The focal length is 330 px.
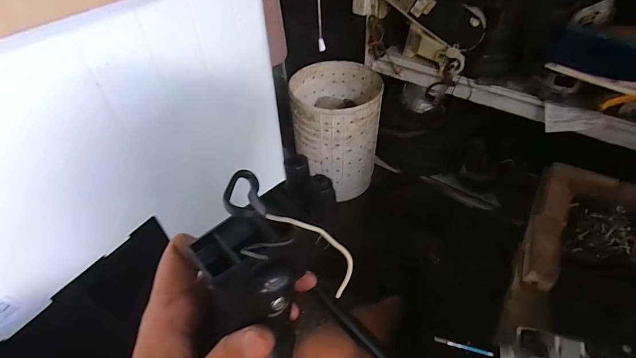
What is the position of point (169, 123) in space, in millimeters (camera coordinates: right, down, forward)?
(-162, -60, 357)

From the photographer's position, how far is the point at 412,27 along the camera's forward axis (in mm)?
828

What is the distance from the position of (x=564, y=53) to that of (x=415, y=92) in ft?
1.123

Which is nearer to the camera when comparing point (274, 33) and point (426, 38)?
point (426, 38)

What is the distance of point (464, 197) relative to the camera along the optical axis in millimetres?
1006

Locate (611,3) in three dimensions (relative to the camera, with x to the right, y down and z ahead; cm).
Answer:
(63.2, -37.7, 70.9)

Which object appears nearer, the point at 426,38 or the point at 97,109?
the point at 97,109

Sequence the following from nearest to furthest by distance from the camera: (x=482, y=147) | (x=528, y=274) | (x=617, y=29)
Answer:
(x=528, y=274) < (x=617, y=29) < (x=482, y=147)

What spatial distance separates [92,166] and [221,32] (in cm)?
19.0

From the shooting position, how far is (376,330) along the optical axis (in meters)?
0.713

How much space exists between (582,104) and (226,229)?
772 millimetres

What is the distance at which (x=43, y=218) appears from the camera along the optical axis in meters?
0.293

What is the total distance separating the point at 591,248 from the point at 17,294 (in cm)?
74.4

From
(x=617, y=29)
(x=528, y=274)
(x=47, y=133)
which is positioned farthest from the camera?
(x=617, y=29)

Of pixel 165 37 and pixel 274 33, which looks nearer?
pixel 165 37

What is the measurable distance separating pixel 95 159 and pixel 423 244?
78.8 cm

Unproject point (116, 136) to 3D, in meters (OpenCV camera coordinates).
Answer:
(-0.195, -0.041, 0.318)

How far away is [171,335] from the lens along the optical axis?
172mm

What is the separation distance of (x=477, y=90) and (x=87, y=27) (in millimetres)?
782

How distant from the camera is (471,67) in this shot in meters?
0.793

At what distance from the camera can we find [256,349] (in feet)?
0.521

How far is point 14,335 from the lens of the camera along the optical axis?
0.958ft

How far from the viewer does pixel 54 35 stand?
0.779 ft
